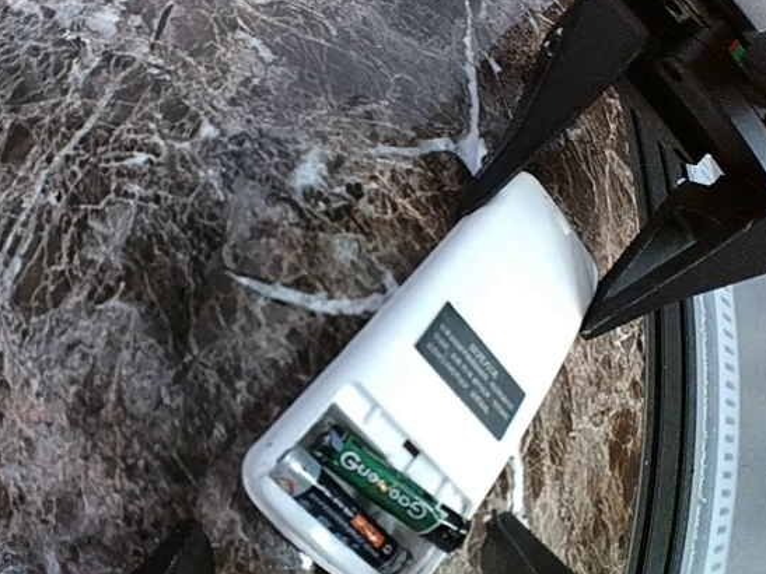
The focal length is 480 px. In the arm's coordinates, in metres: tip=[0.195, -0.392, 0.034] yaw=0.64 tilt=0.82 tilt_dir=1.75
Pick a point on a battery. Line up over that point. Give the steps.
Battery: at (317, 492)
Where the gripper would land: (338, 537)
Gap right in the picture ≈ -0.005 m
Gap up in the picture ≈ 0.011 m
Picture right, in the arm's axes = (cos(yaw), sin(yaw)) = (cos(0.64), sin(0.64)) = (0.802, 0.597)
Picture up, in the arm's axes = (-sin(yaw), cos(yaw)) = (-0.597, 0.802)
Move = gap right × picture right + gap up × picture up = -0.005 × (0.802, 0.597) + 0.011 × (-0.597, 0.802) = (-0.011, 0.006) m
New position = tip + move = (0.195, -0.392) + (-0.011, 0.006) = (0.184, -0.386) m
Distance to move = √((-0.011)² + 0.006²) = 0.013 m
Lined up to begin with (within 0.02 m)? 0.013 < 0.02, so yes
